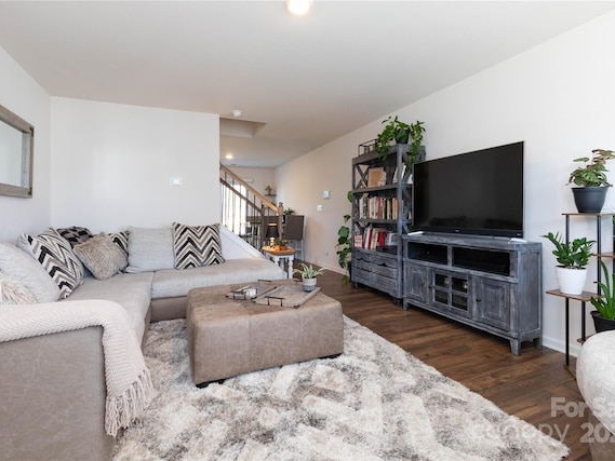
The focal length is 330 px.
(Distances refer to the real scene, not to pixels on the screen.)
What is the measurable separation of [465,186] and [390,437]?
2224 millimetres

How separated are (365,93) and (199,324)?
2.80m

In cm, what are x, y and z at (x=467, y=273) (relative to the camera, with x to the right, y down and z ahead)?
(131, 35, 266)

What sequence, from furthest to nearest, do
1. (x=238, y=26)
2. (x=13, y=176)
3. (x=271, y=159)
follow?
(x=271, y=159), (x=13, y=176), (x=238, y=26)

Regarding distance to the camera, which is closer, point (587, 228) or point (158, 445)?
point (158, 445)

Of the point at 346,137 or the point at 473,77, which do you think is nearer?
the point at 473,77

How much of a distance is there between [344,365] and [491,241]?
4.95 feet

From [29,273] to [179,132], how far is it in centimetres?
263

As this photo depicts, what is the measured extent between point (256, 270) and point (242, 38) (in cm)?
195

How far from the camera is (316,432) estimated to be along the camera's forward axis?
1.46 m

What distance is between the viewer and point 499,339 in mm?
2559

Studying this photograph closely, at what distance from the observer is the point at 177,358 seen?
2.21m

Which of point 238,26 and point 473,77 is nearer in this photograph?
point 238,26

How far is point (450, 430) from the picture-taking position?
1.46 metres

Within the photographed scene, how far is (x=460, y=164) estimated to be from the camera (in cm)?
293

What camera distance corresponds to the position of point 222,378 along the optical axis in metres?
1.90

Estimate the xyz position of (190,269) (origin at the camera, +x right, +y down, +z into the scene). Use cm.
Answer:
(-116, 39, 331)

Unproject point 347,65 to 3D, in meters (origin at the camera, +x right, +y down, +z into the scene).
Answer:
(0.34, -1.41, 2.80)

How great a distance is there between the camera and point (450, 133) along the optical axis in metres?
3.27

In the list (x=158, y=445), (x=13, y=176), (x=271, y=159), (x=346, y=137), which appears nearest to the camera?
(x=158, y=445)

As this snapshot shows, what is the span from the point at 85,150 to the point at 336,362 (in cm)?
352

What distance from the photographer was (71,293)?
2.31m

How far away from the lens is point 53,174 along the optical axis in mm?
3594
